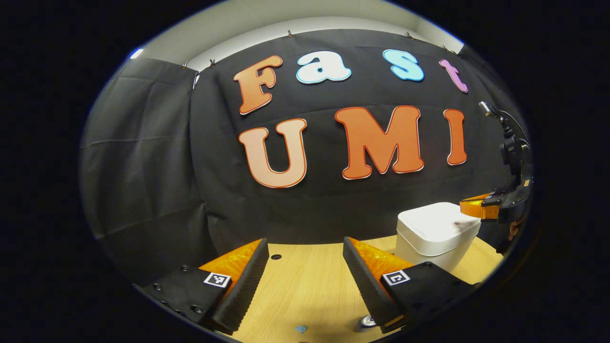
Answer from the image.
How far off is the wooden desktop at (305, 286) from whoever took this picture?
34.6 cm
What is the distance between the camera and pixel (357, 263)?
9.8 cm
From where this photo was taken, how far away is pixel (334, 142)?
53.0 cm
